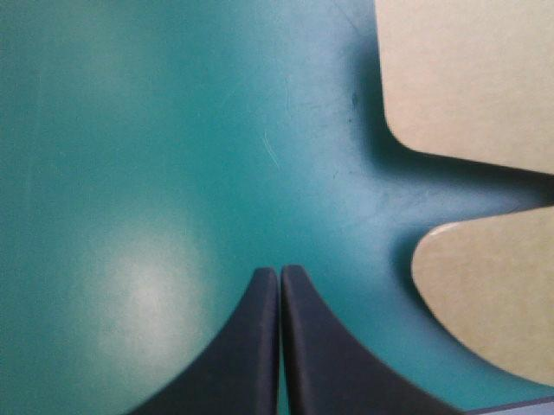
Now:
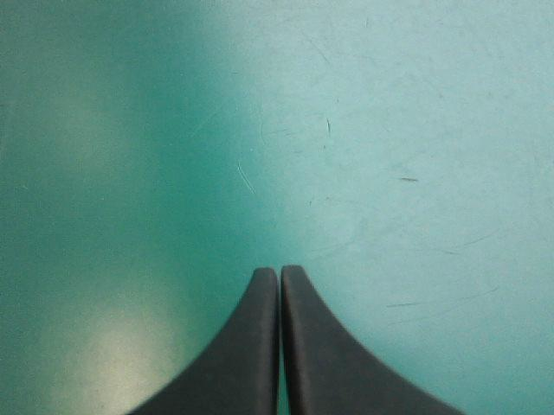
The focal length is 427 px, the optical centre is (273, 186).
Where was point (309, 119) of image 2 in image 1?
[336, 92]
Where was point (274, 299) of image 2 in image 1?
on the gripper
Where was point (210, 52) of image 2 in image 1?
[237, 18]
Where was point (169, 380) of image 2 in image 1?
[199, 335]
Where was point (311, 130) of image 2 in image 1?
[337, 104]
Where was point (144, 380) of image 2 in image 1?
[177, 334]
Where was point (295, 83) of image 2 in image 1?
[323, 53]
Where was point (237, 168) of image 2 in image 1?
[263, 140]
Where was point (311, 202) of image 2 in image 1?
[334, 176]
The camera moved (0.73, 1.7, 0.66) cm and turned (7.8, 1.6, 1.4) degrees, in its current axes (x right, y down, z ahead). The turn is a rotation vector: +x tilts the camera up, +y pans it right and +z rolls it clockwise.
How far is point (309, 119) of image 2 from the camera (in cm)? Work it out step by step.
Same point in image 1: (336, 92)
Lens distortion: small
With the camera's turn undone = (336, 92) rotated by (-7.8, -1.6, -1.4) degrees = (321, 150)
Disparity in y = 150 - 119 = 31 px
Pixels from centre = 150 - 186 = -36 px
Depth = (focal length * move down - pixels from centre * move ahead) / disparity = (427 * 1.7 - (-36) * 0.66) / 31 = (725.9 - (-23.76)) / 31 = 749.66 / 31 = 24.2 cm
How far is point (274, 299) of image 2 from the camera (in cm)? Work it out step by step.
Same point in image 1: it moves with the camera, so can't triangulate
Depth by eye: about 9.6 cm
